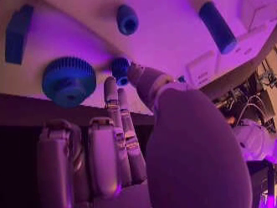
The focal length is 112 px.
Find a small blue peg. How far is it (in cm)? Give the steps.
Pixel: (127, 20)
Edges: (125, 5), (129, 34)
Size in the image = √((129 − 125)² + (34 − 5)²) = 29 px
True size ≈ 1.6 cm
Distance = focal length × true size ÷ size in the image = 112 × 1.6 ÷ 29 = 6.2 cm
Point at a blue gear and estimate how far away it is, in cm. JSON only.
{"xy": [69, 79], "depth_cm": 8.9}
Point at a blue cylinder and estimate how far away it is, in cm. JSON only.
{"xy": [217, 26], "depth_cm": 6.9}
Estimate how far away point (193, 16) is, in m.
0.083
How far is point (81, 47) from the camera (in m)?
0.078
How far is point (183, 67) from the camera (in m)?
0.181
